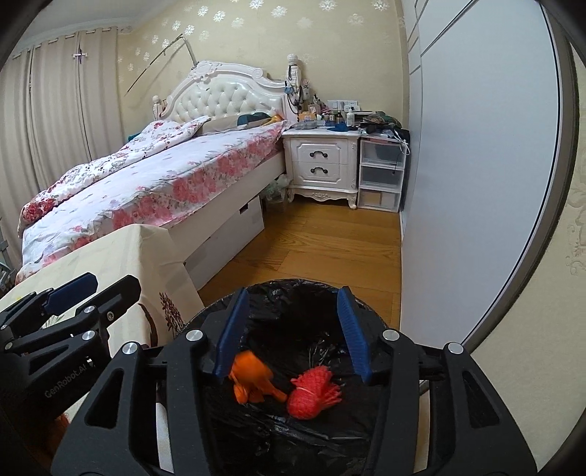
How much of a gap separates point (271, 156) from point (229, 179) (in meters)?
0.479

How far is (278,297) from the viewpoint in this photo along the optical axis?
1.022ft

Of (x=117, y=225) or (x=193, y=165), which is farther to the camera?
(x=193, y=165)

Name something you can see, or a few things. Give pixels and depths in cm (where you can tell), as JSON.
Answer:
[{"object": "bin", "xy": [289, 289], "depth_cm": 31.2}, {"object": "red foam net", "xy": [313, 394]}, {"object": "orange bag", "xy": [251, 377]}]

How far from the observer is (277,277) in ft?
3.677

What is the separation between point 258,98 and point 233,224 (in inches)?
49.28

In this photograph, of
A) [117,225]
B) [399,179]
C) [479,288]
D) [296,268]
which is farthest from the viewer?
[399,179]

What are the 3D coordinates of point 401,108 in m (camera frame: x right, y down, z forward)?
(0.855, -1.019, 1.441)

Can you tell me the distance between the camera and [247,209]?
50.36 inches

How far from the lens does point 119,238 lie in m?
0.316

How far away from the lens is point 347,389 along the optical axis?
23.0cm

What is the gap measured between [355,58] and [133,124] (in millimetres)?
2949

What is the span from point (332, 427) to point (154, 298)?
26.5 cm

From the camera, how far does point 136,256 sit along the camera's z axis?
10.56 inches

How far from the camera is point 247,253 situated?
129.1 centimetres

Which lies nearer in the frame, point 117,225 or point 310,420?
point 310,420

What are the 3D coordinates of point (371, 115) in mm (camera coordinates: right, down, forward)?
(552, -863, 1379)

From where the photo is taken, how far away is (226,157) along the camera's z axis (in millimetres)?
1010
